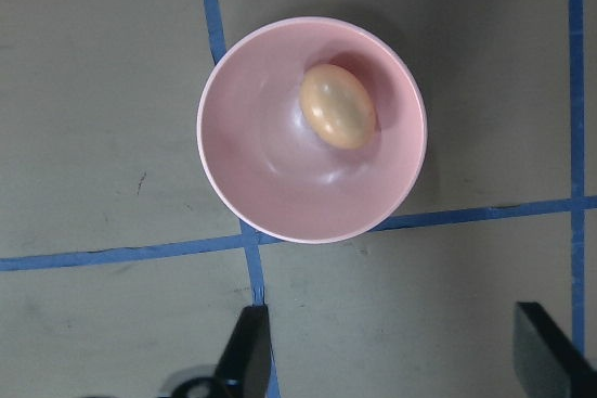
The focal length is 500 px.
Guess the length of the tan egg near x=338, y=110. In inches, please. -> 2 in
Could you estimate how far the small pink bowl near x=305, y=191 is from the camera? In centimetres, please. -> 34 cm
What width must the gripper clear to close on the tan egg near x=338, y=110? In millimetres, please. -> 41 mm
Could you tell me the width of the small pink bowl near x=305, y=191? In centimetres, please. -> 13 cm
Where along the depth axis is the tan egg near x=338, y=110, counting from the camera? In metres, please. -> 0.31 m
